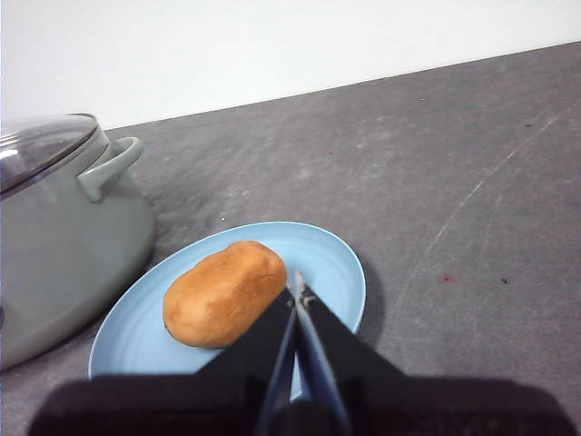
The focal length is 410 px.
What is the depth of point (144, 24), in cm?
79.3
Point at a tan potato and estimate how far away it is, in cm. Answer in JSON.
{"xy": [216, 300], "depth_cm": 26.5}
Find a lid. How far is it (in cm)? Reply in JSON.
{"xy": [31, 143], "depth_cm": 44.3}
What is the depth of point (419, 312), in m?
0.28
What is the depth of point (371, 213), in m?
0.39
